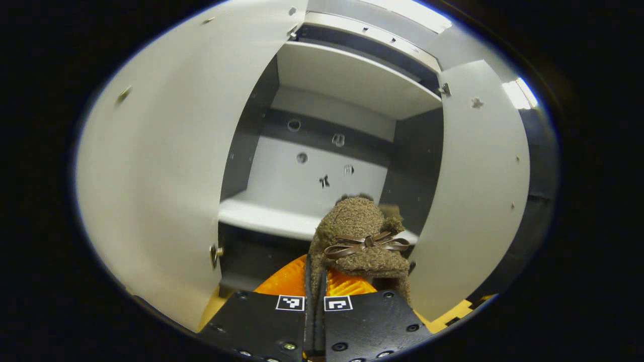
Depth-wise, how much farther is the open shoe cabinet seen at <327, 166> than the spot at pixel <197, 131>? 413 millimetres
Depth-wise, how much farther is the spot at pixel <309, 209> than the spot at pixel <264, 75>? 294 millimetres
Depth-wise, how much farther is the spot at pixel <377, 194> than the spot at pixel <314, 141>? 110 millimetres
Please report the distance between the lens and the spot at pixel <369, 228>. 141 millimetres
